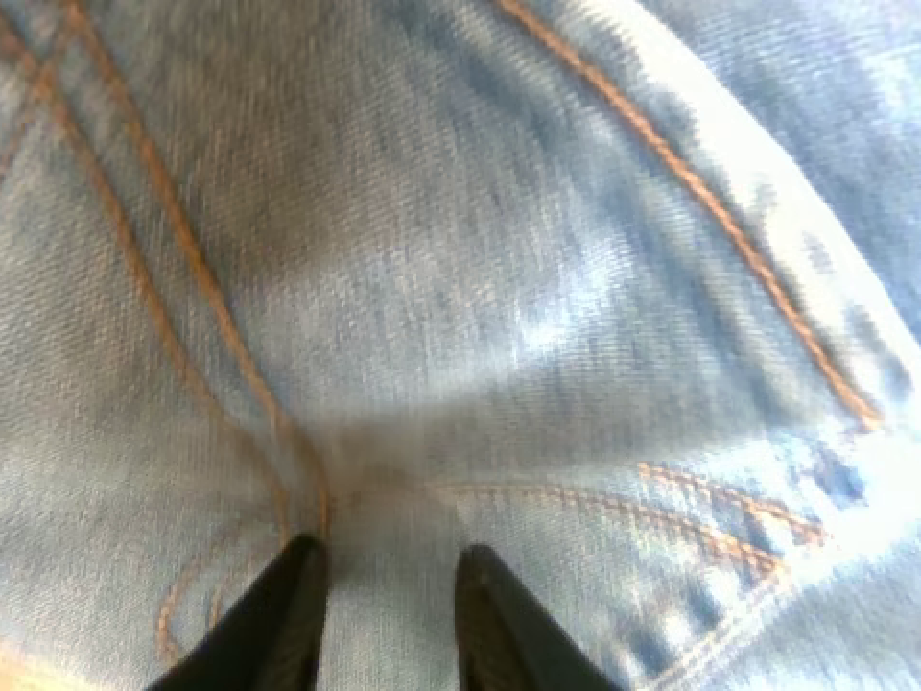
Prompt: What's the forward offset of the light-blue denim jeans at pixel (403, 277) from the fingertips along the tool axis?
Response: Approximately 1.2in.

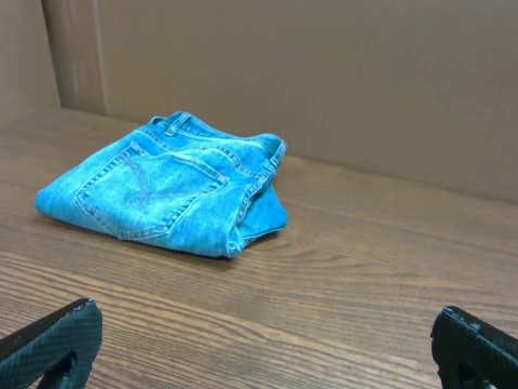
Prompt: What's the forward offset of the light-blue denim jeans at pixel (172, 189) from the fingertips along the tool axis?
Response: Approximately 11.4in.

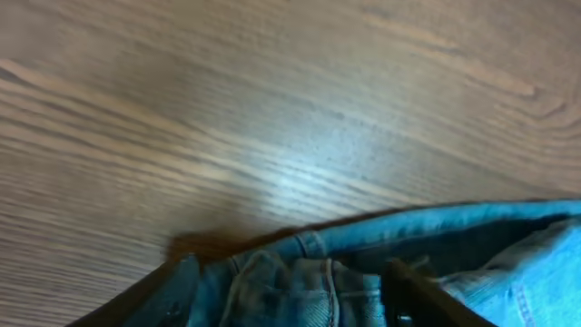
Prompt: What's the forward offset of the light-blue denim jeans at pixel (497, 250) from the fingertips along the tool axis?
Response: Approximately 4.4in.

